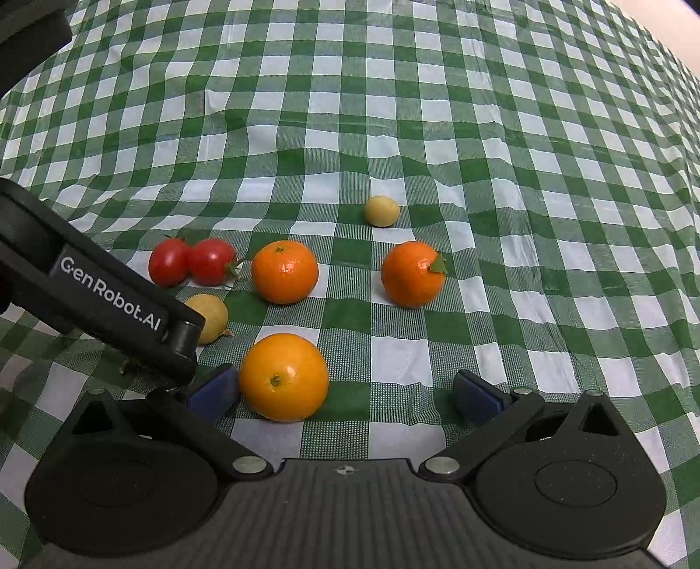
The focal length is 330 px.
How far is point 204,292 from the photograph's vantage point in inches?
7.52

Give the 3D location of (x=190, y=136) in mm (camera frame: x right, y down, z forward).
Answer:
(-173, -173, 303)

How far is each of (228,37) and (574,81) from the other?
1.518 ft

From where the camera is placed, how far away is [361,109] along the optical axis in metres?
0.312

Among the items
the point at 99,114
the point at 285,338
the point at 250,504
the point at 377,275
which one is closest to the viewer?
the point at 250,504

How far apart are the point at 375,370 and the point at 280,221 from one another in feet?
0.504

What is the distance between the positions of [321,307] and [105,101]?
417 millimetres

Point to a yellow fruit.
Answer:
(210, 317)

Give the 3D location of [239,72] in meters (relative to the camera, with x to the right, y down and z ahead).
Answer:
(-0.125, -0.258, 0.304)

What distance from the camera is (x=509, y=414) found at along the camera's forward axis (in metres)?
0.074

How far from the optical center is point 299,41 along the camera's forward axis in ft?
1.009

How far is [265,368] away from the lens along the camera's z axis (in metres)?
0.119

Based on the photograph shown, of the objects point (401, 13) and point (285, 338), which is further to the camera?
point (401, 13)

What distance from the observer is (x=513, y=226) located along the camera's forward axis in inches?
9.86

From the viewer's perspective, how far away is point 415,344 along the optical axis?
0.568 feet

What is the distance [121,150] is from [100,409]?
1.228ft

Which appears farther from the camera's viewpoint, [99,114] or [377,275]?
[99,114]

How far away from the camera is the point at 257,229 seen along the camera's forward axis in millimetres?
245
